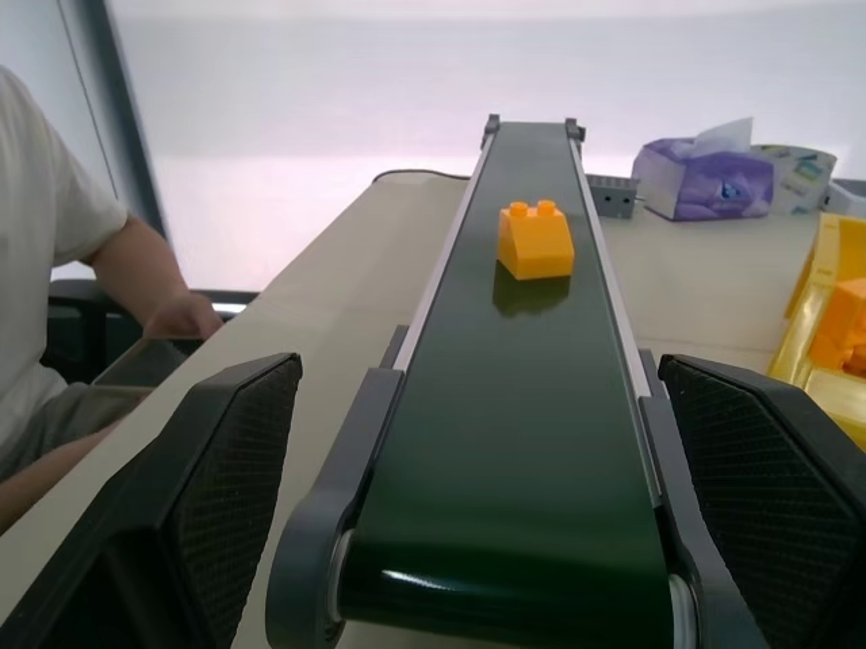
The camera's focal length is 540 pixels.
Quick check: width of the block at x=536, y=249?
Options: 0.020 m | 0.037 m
0.037 m

